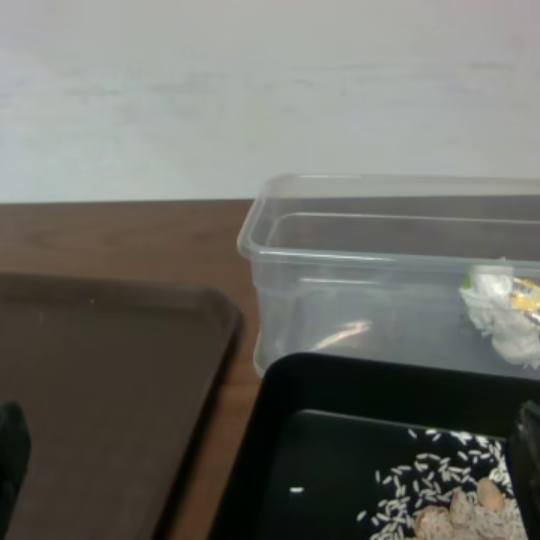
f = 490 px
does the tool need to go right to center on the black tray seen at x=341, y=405 yes
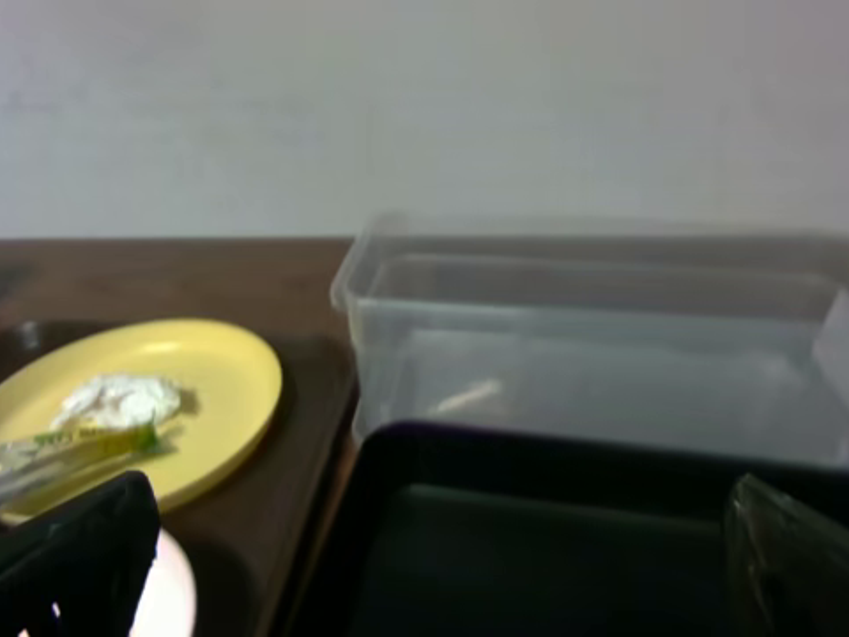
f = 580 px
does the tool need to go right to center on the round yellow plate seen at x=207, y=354 no
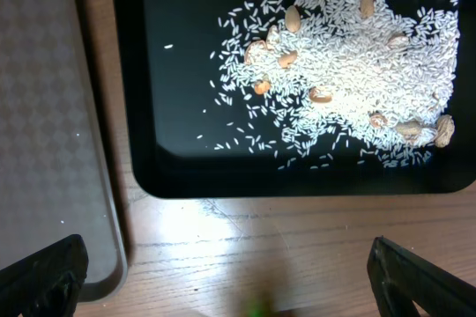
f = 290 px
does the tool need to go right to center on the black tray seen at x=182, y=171 no
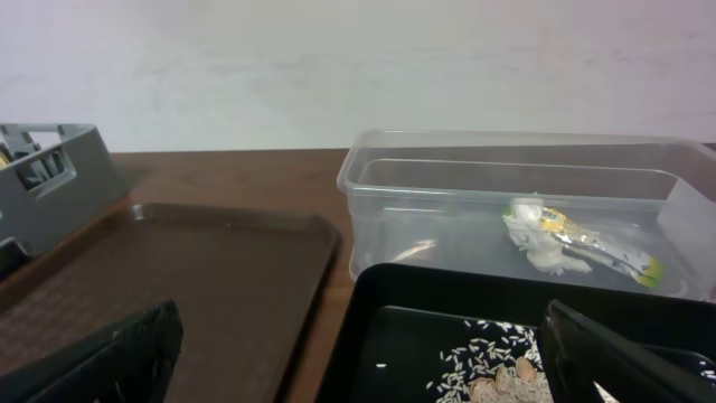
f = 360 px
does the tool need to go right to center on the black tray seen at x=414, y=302 yes
